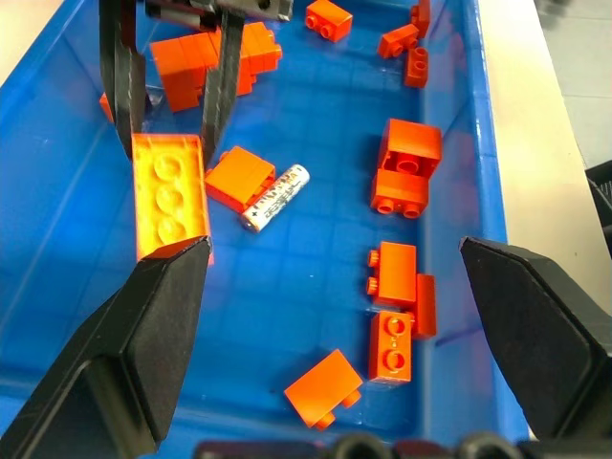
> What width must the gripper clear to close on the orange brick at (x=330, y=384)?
0.7 inches
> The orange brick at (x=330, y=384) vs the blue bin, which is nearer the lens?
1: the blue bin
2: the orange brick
2: the orange brick
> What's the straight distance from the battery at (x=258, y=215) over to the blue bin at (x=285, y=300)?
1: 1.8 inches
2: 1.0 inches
1: 1.8 inches
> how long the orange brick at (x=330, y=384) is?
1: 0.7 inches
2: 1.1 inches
2: 1.1 inches
